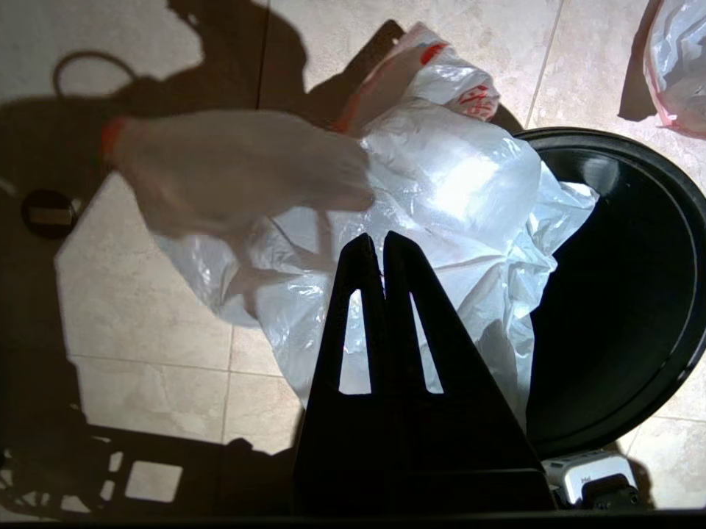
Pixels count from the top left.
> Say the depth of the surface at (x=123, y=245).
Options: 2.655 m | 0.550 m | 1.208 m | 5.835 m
0.550 m
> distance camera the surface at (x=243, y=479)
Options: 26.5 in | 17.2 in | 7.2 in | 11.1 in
26.5 in
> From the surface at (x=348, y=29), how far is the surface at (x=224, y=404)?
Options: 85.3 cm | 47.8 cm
47.8 cm
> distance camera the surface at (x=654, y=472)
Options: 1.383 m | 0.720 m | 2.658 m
0.720 m
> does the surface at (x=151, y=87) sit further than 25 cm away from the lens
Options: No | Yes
Yes
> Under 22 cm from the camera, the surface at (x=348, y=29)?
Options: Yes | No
No
